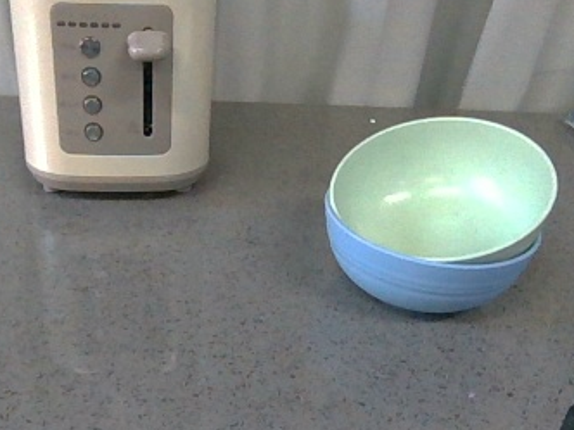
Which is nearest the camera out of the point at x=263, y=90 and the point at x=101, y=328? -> point at x=101, y=328
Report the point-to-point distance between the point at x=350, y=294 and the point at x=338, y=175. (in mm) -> 79
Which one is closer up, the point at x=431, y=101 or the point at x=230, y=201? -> point at x=230, y=201
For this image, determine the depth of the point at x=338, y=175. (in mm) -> 463
